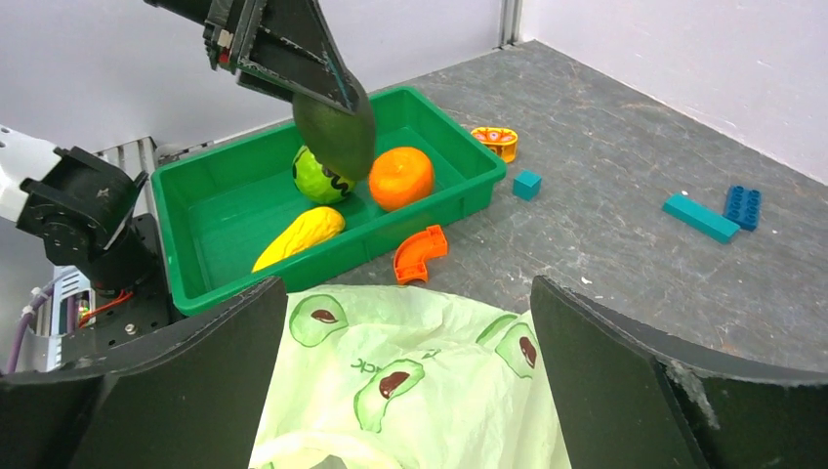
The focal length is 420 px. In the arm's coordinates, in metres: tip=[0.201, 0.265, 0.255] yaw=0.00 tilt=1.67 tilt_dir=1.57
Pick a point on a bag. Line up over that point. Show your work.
Bag: at (409, 383)
Going straight down, the gripper lands at: (421, 421)
Gap right in the picture ≈ -0.007 m
Gap up in the picture ≈ 0.024 m
Picture right, in the arm's axes = (cos(yaw), sin(yaw)) = (cos(0.00), sin(0.00)) = (1.000, 0.000)
Picture up, in the arm's axes = (-sin(yaw), cos(yaw)) = (0.000, 1.000)
Move = gap right × picture right + gap up × picture up = -0.007 × (1.000, 0.000) + 0.024 × (0.000, 1.000) = (-0.007, 0.024) m
New position = tip + move = (0.201, 0.265) + (-0.007, 0.024) = (0.194, 0.289) m
Distance to move = √((-0.007)² + 0.024²) = 0.025 m
Lined up already (within 0.02 m)? 0.025 ≥ 0.02, so no
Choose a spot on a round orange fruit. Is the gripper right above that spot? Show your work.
Round orange fruit: at (400, 178)
Going straight down, the gripper lands at: (421, 421)
Gap right in the picture ≈ -0.022 m
Gap up in the picture ≈ 0.296 m
Picture right, in the arm's axes = (cos(yaw), sin(yaw)) = (cos(0.00), sin(0.00)) = (1.000, 0.000)
Picture up, in the arm's axes = (-sin(yaw), cos(yaw)) = (0.000, 1.000)
Move = gap right × picture right + gap up × picture up = -0.022 × (1.000, 0.000) + 0.296 × (0.000, 1.000) = (-0.022, 0.296) m
New position = tip + move = (0.201, 0.265) + (-0.022, 0.296) = (0.179, 0.561) m
Distance to move = √((-0.022)² + 0.296²) = 0.297 m
Lined up (within 0.02 m)? 0.297 ≥ 0.02, so no
